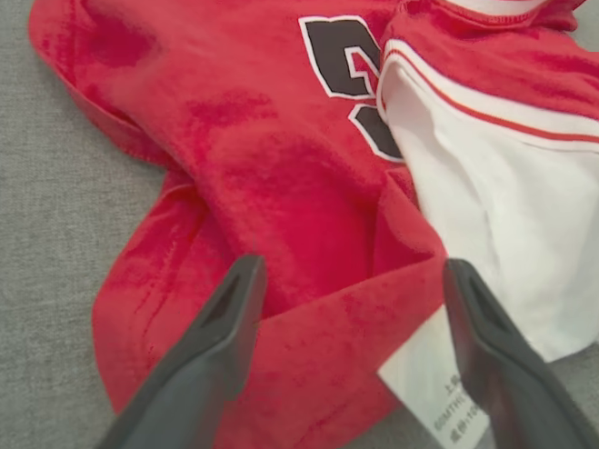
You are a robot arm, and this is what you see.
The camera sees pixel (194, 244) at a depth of 15.3 centimeters.
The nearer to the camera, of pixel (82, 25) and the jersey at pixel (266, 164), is the jersey at pixel (266, 164).
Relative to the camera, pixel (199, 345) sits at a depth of 7.8 centimeters.
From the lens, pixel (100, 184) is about 16.2 centimeters away.
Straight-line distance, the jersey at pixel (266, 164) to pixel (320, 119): 3.5 centimeters.
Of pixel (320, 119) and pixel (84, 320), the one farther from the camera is pixel (320, 119).
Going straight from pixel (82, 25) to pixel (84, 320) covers 12.6 centimeters.
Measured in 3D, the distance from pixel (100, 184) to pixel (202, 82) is 5.1 centimeters.
